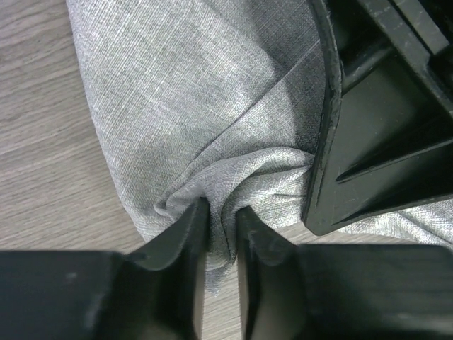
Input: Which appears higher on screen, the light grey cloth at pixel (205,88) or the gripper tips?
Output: The light grey cloth at pixel (205,88)
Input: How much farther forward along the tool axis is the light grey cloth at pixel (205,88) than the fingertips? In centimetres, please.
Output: Roughly 4.1 cm
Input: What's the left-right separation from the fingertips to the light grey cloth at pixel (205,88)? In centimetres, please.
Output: Left 0.7 cm
